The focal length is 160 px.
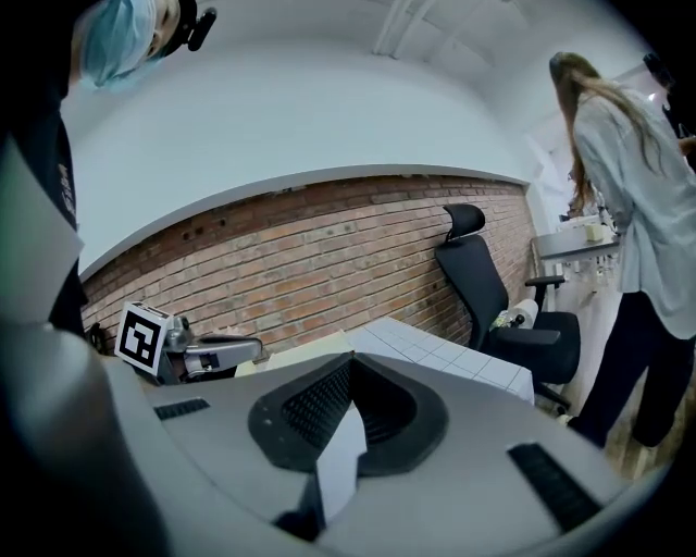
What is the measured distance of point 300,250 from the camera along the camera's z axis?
69.0 cm

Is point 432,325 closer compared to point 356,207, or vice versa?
point 356,207

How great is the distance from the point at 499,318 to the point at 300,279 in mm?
1105

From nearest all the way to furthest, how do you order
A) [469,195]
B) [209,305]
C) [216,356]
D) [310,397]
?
[310,397]
[216,356]
[209,305]
[469,195]

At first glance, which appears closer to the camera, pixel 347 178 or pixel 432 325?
pixel 347 178

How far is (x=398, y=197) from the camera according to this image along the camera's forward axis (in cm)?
83.3

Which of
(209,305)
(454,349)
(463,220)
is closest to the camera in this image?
(454,349)

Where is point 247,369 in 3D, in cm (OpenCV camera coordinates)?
(-37.9, 34.6, 49.8)

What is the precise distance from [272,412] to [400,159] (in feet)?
3.06

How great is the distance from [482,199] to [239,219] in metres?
1.66

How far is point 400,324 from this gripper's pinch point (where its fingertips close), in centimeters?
57.4

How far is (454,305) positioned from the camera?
2.960 feet

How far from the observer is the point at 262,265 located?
2.117 ft

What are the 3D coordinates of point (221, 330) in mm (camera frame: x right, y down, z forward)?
(-556, 237, 582)

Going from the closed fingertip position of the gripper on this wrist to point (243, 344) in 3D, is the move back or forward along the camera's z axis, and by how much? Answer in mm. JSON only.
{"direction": "forward", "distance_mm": 80}

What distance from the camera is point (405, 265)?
2.688ft

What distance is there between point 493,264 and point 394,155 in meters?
0.88

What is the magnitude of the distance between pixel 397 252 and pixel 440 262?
218 mm

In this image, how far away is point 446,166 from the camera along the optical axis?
2.572 feet

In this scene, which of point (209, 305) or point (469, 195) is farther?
point (469, 195)

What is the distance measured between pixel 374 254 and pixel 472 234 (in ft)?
2.30

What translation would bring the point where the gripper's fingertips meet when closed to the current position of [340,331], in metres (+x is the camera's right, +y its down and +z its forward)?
(-0.025, 0.138, 0.435)

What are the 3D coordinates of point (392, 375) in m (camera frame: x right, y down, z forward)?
(0.019, 0.047, 0.069)

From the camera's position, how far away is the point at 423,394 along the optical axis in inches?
2.09

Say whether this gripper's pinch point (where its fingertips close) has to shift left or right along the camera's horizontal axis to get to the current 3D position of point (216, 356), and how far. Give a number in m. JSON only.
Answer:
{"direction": "left", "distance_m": 0.162}

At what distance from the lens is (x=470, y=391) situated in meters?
0.05

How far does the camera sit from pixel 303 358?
42.5cm
